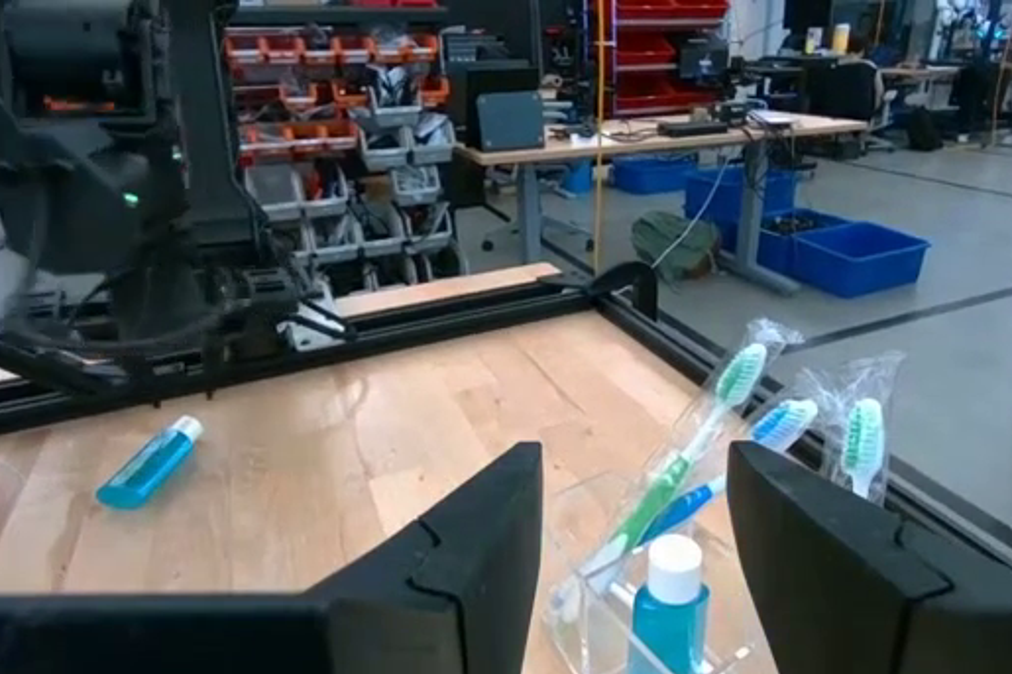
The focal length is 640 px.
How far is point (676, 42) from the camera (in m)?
4.289
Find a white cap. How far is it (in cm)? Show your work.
Position in the image: (673, 551)
Opposite edges: (672, 604), (677, 535)
Span in pixels = √((677 − 672)² + (604 − 535)²) = 69 px
Real span ≈ 2.9 cm
Distance = focal length × real span / span in pixels = 640 × 2.9 / 69 = 26.9 cm
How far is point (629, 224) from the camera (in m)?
3.656
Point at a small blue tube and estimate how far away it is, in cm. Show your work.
Position in the image: (126, 492)
Opposite edges: (110, 506), (199, 423)
Span in pixels = √((199 − 110)² + (506 − 423)²) = 122 px
Real span ≈ 8.8 cm
Distance = focal length × real span / span in pixels = 640 × 8.8 / 122 = 46.2 cm
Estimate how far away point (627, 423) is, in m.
0.537
